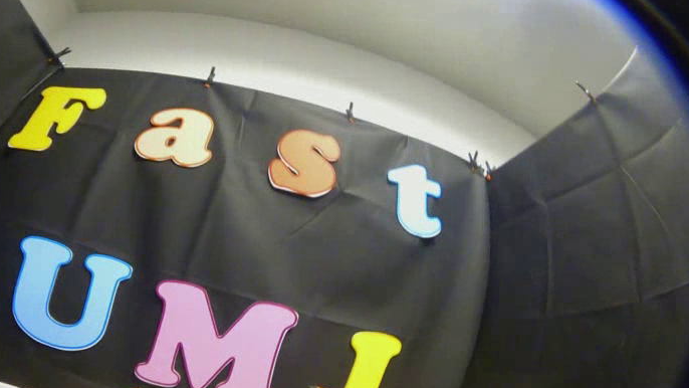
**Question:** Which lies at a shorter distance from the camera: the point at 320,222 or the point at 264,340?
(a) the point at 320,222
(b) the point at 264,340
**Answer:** b

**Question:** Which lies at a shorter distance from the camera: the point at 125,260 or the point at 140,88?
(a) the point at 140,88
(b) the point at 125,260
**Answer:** b

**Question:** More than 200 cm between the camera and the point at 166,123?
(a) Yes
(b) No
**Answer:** b

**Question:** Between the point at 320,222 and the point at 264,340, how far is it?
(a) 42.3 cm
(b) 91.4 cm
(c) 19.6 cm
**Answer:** a

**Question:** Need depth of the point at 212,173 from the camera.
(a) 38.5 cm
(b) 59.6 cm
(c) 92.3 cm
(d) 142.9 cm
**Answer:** c

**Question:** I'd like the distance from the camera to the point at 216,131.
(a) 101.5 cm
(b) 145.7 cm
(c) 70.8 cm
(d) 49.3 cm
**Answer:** a

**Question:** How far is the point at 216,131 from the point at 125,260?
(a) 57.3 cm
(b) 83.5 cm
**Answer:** a

